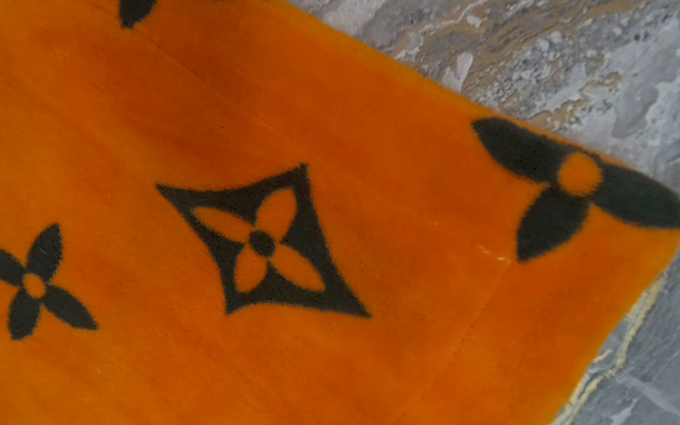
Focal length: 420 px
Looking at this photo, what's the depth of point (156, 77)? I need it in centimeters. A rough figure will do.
14 centimeters
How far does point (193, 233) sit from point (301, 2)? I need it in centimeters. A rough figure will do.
8 centimeters
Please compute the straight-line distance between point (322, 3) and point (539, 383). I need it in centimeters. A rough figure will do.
13 centimeters
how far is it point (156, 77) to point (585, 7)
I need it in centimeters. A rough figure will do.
13 centimeters
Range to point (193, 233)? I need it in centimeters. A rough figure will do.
15 centimeters
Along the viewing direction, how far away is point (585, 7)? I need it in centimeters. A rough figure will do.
13 centimeters
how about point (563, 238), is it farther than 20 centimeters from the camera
no
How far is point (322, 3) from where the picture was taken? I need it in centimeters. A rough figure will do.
14 centimeters
